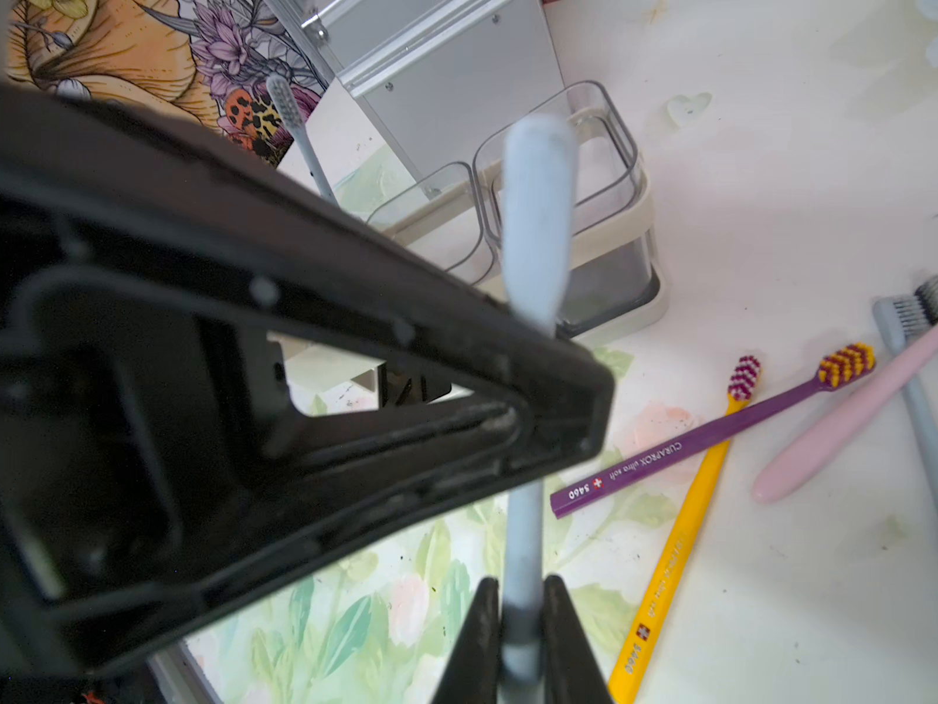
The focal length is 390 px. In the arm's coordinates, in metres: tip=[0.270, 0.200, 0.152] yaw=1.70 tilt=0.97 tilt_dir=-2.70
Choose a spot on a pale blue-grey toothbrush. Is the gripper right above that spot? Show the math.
Pale blue-grey toothbrush: at (519, 547)
Going straight down, the gripper lands at: (630, 580)
Error right in the image ≈ 0.006 m (measured in the arm's xy plane; from this camera angle, the point appears left of the landing spot)
Error up in the image ≈ 0.009 m
Image right, in the arm's axes = (cos(yaw), sin(yaw)) = (cos(1.70), sin(1.70)) = (-0.129, 0.992)
Image up, in the arm's axes = (-sin(yaw), cos(yaw)) = (-0.992, -0.129)
Move = error right × image right + error up × image up = 0.006 × (-0.129, 0.992) + 0.009 × (-0.992, -0.129) = (-0.010, 0.005) m
Goal = tip + move = (0.270, 0.200) + (-0.010, 0.005) = (0.260, 0.205) m
Length of the move = √((-0.010)² + 0.005²) = 0.011 m
Lined up (within 0.02 m)? 0.011 < 0.02, so yes
